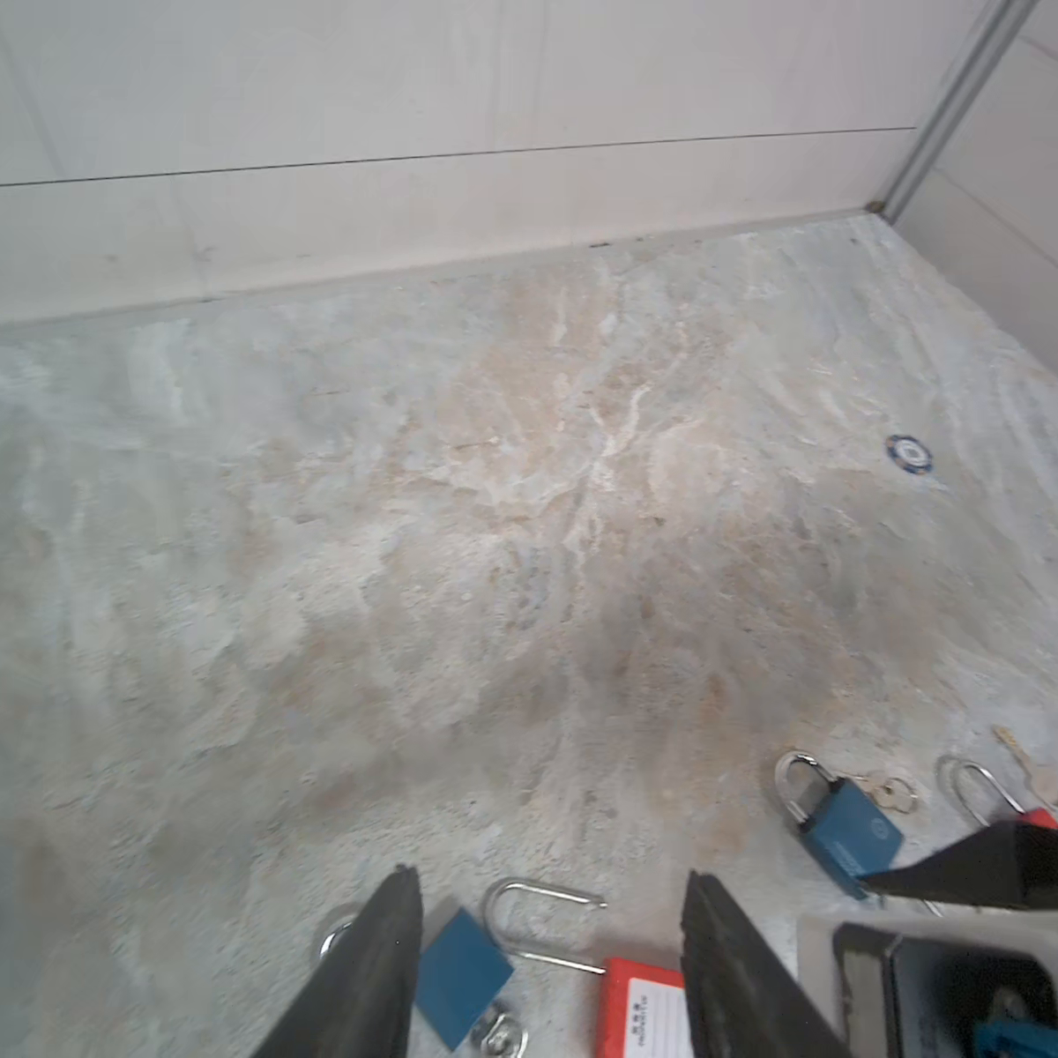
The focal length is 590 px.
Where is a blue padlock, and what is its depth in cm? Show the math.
Position in the image: (852, 839)
Edges: (805, 845), (863, 792)
Apparent size = √((863 - 805)² + (845 - 792)²) = 79 px
Real size ≈ 4.5 cm
Depth = focal length × real size / apparent size = 590 × 4.5 / 79 = 33.6 cm
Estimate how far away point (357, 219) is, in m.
0.48
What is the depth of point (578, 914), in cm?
28.6
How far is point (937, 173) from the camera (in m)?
0.71
